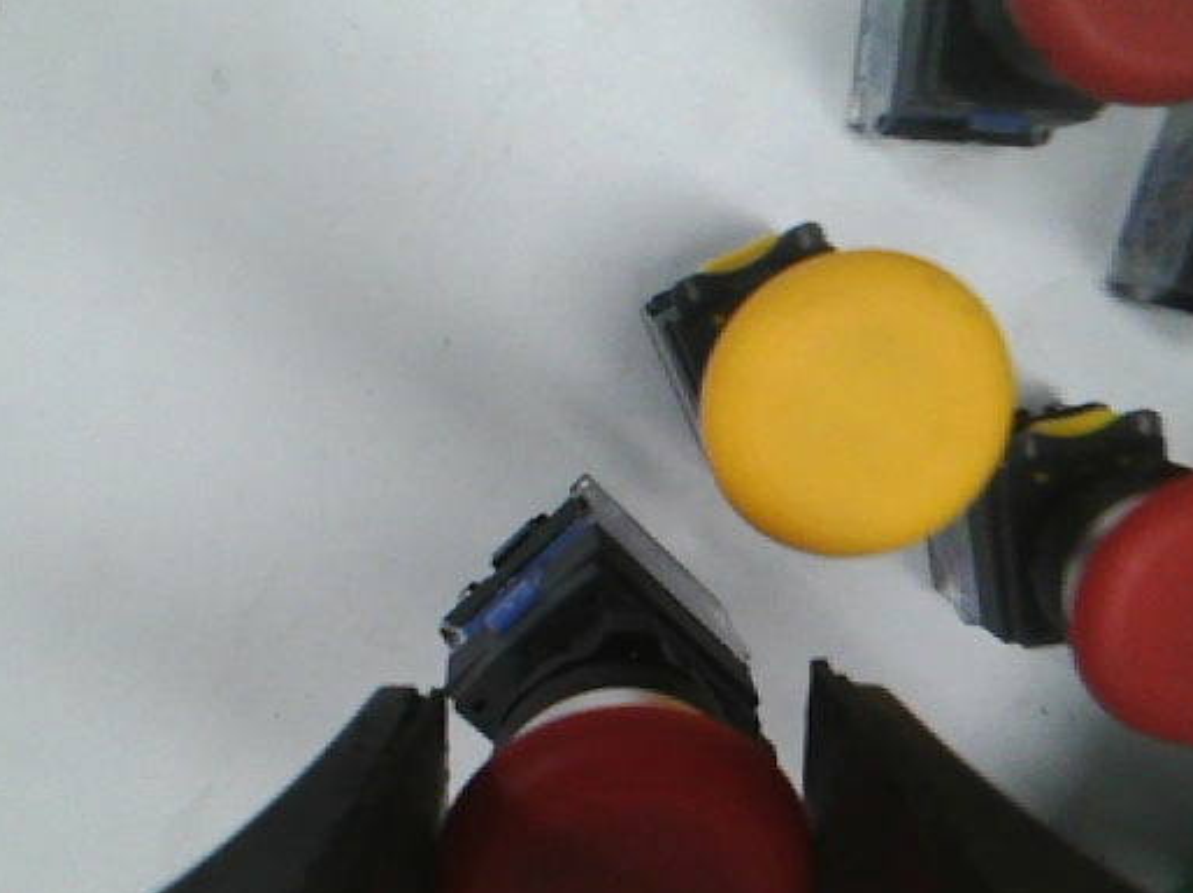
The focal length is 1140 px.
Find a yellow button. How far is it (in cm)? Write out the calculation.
Pixel: (856, 403)
Edge pixels: (701, 403), (1012, 403)
Apparent size = 1012 - 701 = 311 px
Physical size ≈ 3.8 cm
Distance from the camera = focal length × physical size / apparent size = 1140 × 3.8 / 311 = 13.9 cm
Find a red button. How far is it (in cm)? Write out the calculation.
Pixel: (629, 849)
Edge pixels: (440, 876), (810, 876)
Apparent size = 810 - 440 = 370 px
Physical size ≈ 3.6 cm
Distance from the camera = focal length × physical size / apparent size = 1140 × 3.6 / 370 = 11.1 cm
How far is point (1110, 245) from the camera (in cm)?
21.2
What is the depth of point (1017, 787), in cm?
23.7
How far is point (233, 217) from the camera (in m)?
0.198
